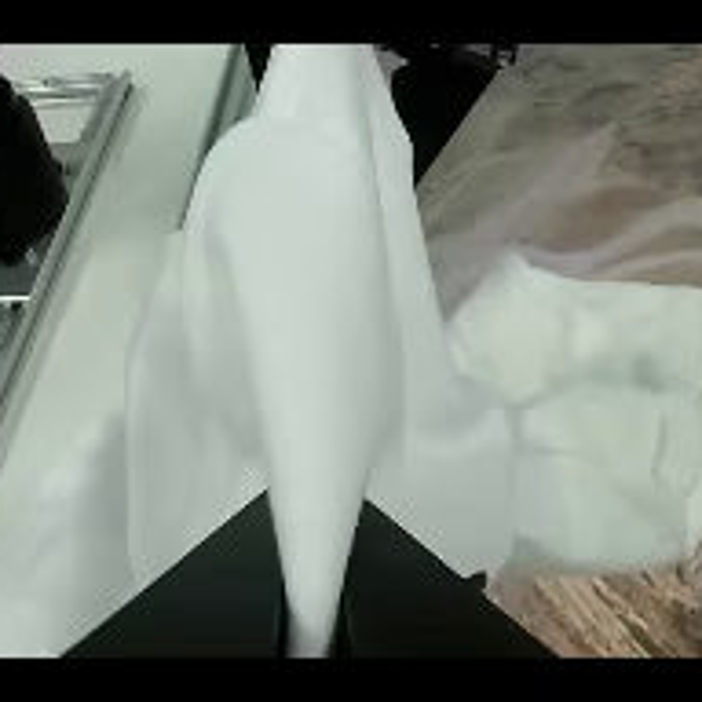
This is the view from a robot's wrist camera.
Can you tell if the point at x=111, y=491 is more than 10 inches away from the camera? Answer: Yep.
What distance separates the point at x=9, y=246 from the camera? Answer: 22.9 inches.
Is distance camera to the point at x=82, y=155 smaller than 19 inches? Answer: Nope.
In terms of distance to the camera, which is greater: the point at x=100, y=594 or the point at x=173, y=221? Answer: The point at x=173, y=221.
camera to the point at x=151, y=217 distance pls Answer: 24.9 inches.
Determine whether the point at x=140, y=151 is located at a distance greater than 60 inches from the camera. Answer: Nope.
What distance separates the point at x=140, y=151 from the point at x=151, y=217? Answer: 4.0 inches.
